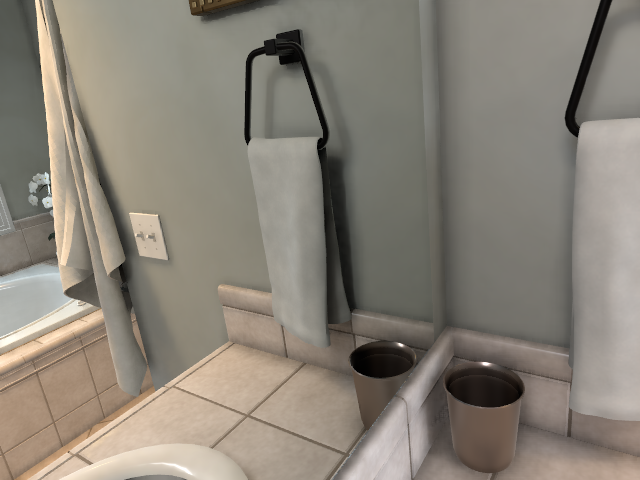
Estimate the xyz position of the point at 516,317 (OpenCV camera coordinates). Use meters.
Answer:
(0.292, 0.115, 0.686)

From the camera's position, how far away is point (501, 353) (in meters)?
0.70

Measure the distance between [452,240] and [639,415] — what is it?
1.034 ft

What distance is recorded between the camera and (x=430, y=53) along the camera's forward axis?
1.999ft

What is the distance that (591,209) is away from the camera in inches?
20.25

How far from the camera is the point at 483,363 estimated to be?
2.261ft

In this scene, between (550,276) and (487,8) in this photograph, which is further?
(550,276)

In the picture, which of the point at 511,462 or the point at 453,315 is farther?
the point at 453,315

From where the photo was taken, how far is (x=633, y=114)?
53.1 cm

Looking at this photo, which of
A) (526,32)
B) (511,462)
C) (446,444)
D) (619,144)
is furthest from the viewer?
(446,444)

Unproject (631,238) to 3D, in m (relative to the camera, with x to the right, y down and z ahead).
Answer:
(0.338, -0.002, 0.500)

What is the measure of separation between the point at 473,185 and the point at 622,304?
0.784ft

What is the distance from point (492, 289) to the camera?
2.273ft

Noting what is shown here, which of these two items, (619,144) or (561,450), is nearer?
(619,144)

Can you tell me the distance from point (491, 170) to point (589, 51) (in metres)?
0.19

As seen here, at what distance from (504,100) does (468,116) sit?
0.164ft

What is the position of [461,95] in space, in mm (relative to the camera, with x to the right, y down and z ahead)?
(193, -197, 630)

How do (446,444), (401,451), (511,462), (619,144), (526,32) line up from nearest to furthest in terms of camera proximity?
(619,144), (526,32), (401,451), (511,462), (446,444)

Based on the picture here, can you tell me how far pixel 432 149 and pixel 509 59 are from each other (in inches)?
5.68

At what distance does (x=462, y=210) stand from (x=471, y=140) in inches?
4.04

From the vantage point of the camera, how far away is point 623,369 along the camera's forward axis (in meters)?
0.54

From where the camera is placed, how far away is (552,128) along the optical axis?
0.58 meters

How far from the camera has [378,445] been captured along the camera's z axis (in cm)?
53.4
